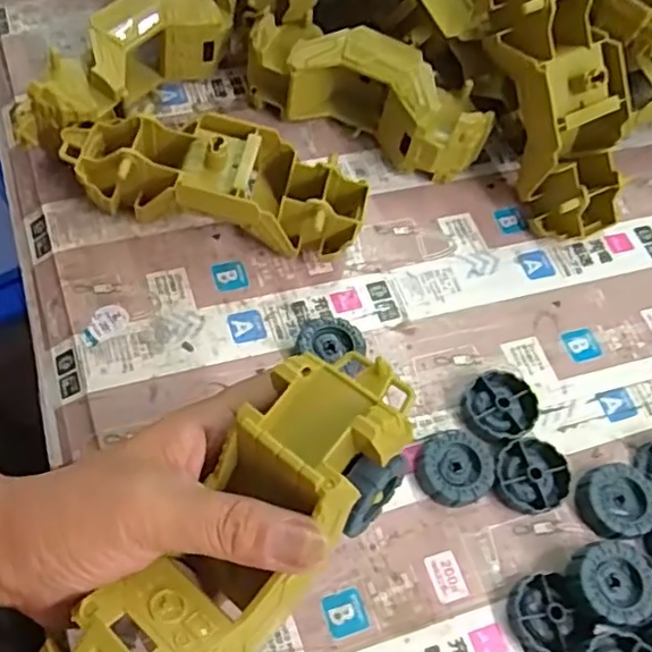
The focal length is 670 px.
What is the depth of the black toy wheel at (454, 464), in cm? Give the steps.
Edge pixels: (413, 468), (494, 468)
Physical span ≈ 4.3 cm
Apparent span = 494 − 413 = 81 px
Distance = focal length × physical span ÷ apparent span = 670 × 4.3 ÷ 81 = 35.6 cm
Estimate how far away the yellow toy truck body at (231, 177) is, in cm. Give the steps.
Edge pixels: (62, 138), (364, 214)
Physical span ≈ 18.5 cm
Apparent span = √((364 − 62)² + (214 − 138)²) = 311 px
Distance = focal length × physical span ÷ apparent span = 670 × 18.5 ÷ 311 = 39.9 cm
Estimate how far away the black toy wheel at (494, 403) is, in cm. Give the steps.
Edge pixels: (459, 407), (539, 407)
Physical span ≈ 4.4 cm
Apparent span = 539 − 459 = 80 px
Distance = focal length × physical span ÷ apparent span = 670 × 4.4 ÷ 80 = 36.9 cm
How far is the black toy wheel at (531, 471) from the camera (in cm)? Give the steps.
Edge pixels: (494, 477), (571, 477)
Physical span ≈ 4.1 cm
Apparent span = 571 − 494 = 77 px
Distance = focal length × physical span ÷ apparent span = 670 × 4.1 ÷ 77 = 35.7 cm
